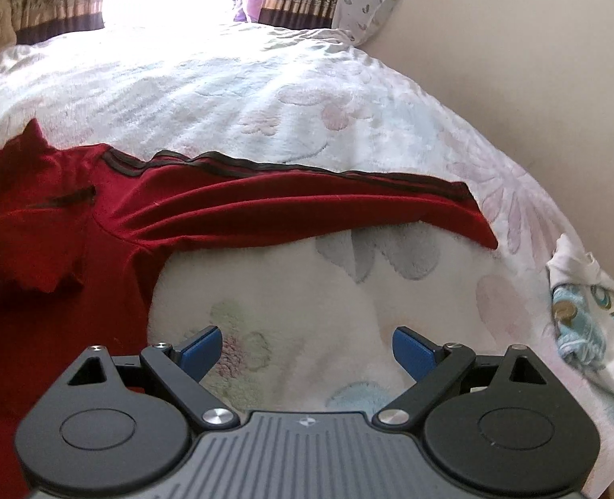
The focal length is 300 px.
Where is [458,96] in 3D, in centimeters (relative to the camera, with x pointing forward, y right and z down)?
(117.3, 72.8, -74.9)

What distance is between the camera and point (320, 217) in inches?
9.57

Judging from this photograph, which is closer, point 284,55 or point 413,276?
point 413,276

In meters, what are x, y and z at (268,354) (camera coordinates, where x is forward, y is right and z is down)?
(0.175, -0.023, 0.064)

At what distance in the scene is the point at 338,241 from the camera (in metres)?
0.25

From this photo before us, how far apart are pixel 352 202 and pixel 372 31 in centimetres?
187.5

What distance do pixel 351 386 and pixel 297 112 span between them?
0.39 meters

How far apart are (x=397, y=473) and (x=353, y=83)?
0.74 metres

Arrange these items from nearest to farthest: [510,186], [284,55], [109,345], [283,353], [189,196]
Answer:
[109,345] → [283,353] → [189,196] → [510,186] → [284,55]

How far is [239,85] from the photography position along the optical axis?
47.1 centimetres

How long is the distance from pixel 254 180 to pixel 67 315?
0.595 feet

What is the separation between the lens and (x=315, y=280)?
22.0cm

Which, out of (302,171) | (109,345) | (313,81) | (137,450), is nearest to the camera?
(137,450)

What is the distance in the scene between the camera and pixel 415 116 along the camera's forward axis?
54.5 cm

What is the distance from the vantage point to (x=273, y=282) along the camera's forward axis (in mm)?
208

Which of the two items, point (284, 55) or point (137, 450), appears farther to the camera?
point (284, 55)

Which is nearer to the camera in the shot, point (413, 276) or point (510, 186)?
point (413, 276)

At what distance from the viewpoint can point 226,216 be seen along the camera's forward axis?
211 millimetres

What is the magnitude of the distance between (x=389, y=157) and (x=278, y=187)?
0.653ft

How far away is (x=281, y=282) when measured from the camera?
21.0 cm

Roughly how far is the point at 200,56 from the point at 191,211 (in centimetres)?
57.2

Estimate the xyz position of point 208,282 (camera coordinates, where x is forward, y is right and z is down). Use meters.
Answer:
(0.191, -0.066, 0.022)

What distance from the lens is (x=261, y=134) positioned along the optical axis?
0.35m
